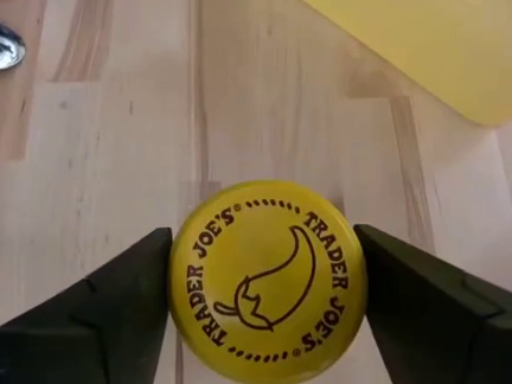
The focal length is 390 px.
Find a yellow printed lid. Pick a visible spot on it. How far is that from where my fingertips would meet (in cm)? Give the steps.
Where the fingertips would meet: pixel (272, 248), depth: about 10.9 cm
Yellow printed lid: pixel (268, 280), depth: about 9.0 cm
Ahead = object depth - fingertip depth = 9.0 - 10.9 = -1.9 cm
Right of the fingertips: about -0.3 cm
Down from the fingertips: about 0.4 cm
Distance = sqrt(ahead^2 + right^2 + down^2) = sqrt((-1.9)^2 + (-0.3)^2 + 0.4^2) = 2.0 cm
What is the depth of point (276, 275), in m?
0.09
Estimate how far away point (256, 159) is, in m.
0.21
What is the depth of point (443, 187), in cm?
20.5
